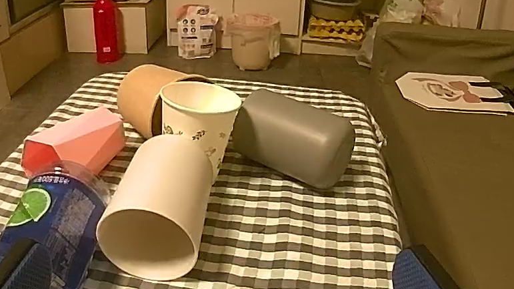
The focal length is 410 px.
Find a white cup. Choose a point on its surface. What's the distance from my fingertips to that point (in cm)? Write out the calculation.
Where the fingertips would meet: at (227, 238), depth ≈ 12.9 cm
White cup: at (199, 111), depth ≈ 33.2 cm
Ahead = object depth − fingertip depth = 33.2 − 12.9 = 20.3 cm
Right of the fingertips ≈ -2.1 cm
Down from the fingertips ≈ -4.7 cm
Straight-line distance = √(ahead² + right² + down²) = √(20.3² + (-2.1)² + (-4.7)²) = 20.9 cm
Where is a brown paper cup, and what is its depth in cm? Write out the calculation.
Location: (141, 90)
Opposite edges: (128, 122), (172, 69)
Size in the image = √((172 − 128)² + (122 − 69)²) = 69 px
Real size ≈ 7.1 cm
Distance from the camera = focal length × real size ÷ size in the image = 410 × 7.1 ÷ 69 = 42.2 cm
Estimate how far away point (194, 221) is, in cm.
27.0
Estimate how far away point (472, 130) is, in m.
0.870
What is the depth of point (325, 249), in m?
0.311
